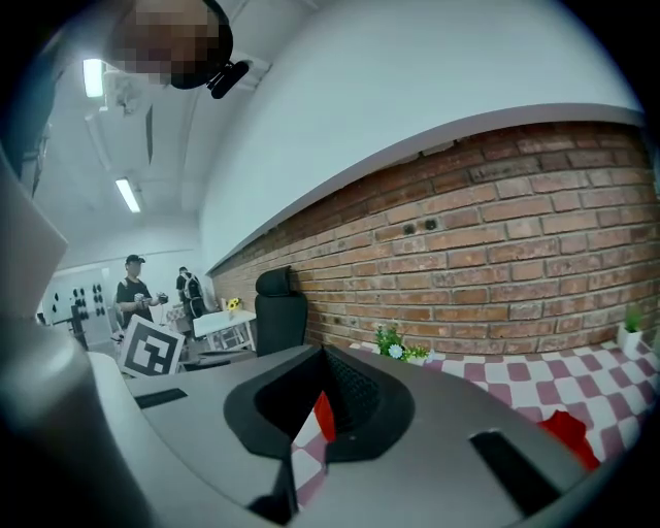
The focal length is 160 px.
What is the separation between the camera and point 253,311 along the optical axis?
1.55m

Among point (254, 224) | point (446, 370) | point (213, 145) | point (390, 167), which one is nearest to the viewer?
point (446, 370)

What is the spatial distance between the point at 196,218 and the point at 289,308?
4135 millimetres

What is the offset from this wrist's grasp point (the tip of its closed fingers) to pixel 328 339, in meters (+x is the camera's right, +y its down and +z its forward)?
(0.022, 0.333, 0.706)

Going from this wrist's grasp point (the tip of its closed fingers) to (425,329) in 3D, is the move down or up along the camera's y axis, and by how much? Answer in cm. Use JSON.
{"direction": "down", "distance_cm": 15.8}

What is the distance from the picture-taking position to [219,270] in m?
2.58

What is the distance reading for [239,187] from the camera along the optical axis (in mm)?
1062

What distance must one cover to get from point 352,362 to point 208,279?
441.7 cm

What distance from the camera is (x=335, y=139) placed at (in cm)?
44.8

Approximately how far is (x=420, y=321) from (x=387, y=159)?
0.55m

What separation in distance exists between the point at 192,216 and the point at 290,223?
3.99 m

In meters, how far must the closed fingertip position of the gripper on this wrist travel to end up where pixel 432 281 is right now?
0.49

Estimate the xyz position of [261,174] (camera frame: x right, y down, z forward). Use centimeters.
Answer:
(-38.3, -56.5, 80.6)

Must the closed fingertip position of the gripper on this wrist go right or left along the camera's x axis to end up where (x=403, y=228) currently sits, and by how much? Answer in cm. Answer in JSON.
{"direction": "right", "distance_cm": 27.1}

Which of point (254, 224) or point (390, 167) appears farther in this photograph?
point (254, 224)

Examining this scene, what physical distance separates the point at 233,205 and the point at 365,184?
3.832ft

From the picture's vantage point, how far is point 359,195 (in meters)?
0.57

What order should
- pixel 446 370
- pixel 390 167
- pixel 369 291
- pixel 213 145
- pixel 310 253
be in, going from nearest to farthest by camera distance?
pixel 446 370, pixel 390 167, pixel 369 291, pixel 310 253, pixel 213 145

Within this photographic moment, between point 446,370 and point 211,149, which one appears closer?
point 446,370

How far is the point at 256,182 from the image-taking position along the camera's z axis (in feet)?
2.81

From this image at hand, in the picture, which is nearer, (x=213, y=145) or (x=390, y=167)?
(x=390, y=167)

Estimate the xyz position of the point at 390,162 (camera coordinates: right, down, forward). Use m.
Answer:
(0.206, -0.343, 0.420)

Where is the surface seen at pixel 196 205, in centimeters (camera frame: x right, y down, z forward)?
(-305.4, -151.1, 290.5)

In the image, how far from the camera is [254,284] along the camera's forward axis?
55.18 inches

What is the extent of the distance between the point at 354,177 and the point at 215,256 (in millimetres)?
2292

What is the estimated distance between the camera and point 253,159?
0.87 metres

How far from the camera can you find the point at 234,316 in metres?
1.45
